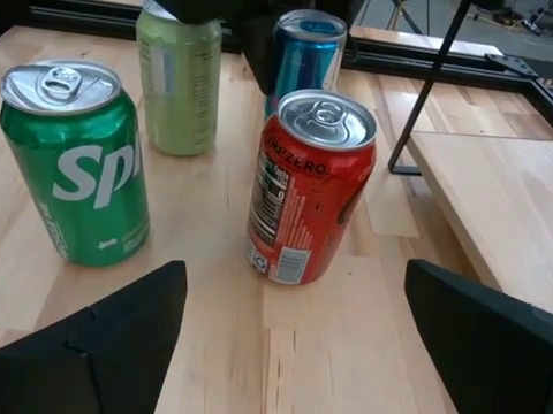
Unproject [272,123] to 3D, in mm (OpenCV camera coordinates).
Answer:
(-2, -44, 196)

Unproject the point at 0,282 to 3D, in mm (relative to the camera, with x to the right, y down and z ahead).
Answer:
(-177, 48, 233)

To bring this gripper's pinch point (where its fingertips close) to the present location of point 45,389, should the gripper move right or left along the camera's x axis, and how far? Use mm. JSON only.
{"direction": "left", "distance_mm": 38}

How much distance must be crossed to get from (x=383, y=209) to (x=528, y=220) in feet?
0.356

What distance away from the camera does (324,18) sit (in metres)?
0.269

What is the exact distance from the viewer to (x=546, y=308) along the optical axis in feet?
0.756

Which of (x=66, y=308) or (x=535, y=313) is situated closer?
(x=535, y=313)

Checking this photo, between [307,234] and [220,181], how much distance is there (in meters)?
0.137

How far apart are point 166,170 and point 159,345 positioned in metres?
0.262

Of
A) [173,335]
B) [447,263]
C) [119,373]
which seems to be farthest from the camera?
[447,263]

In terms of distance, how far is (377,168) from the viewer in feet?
1.244

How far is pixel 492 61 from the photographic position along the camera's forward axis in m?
0.574

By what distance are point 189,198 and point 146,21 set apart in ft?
0.445

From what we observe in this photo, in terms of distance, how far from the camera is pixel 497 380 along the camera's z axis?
72mm

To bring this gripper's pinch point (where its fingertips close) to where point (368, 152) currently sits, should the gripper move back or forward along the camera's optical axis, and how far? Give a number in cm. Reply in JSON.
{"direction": "forward", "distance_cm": 8.5}

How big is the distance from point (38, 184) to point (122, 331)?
162 mm

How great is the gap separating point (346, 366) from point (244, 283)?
0.085 meters

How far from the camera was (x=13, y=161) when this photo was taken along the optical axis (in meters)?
0.308

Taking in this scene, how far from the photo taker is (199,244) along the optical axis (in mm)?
279

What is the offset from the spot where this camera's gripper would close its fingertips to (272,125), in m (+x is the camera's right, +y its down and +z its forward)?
(-0.010, -0.061, 0.086)

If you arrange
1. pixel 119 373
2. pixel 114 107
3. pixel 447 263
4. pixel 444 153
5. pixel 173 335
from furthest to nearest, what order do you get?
pixel 444 153 > pixel 447 263 > pixel 114 107 > pixel 173 335 > pixel 119 373

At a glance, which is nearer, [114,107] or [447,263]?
[114,107]

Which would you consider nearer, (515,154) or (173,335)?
(173,335)

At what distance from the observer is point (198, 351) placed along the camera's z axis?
0.224m

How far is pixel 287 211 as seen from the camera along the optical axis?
0.209 meters

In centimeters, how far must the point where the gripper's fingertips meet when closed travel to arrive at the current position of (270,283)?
16.1

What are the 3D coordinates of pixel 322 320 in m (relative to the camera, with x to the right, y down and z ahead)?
(0.030, 0.076, 0.252)
